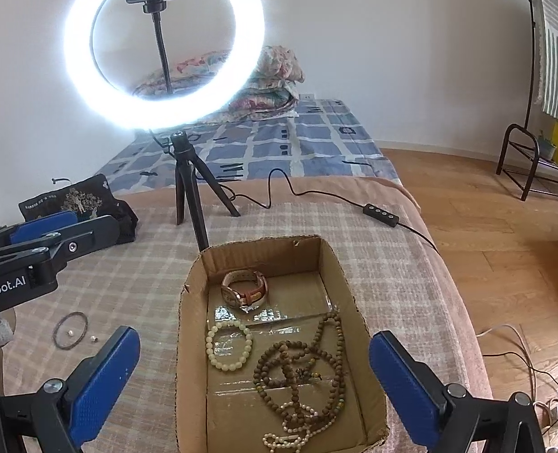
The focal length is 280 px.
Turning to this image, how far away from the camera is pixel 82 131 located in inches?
30.89

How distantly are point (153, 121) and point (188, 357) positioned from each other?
0.987 feet

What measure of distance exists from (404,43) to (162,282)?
5.582ft

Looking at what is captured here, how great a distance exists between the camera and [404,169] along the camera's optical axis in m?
1.40

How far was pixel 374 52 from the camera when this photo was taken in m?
1.30

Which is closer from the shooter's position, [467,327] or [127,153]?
[467,327]

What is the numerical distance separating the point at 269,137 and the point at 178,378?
84.5 centimetres

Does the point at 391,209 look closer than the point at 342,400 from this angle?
No

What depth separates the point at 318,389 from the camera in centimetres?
24.5

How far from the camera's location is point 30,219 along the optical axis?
0.39 m

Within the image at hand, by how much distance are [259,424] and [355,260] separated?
0.26m

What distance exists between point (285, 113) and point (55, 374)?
119.0 centimetres

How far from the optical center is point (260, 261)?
36.4cm

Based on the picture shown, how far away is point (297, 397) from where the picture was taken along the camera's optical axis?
0.22 metres

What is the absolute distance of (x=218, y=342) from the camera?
296mm

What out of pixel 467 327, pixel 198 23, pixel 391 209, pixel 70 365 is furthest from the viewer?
pixel 198 23

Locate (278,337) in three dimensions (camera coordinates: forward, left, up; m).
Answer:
(0.299, -0.001, -0.127)

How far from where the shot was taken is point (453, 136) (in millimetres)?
1527

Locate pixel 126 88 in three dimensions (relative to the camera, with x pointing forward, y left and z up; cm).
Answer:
(103.3, 68.0, 66.4)

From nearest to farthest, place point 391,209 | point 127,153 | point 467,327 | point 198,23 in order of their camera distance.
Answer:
point 467,327 → point 391,209 → point 127,153 → point 198,23

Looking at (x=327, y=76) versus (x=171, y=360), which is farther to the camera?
(x=327, y=76)

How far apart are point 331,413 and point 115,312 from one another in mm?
318

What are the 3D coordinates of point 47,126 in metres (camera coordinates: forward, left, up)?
(0.609, 0.714, 0.340)
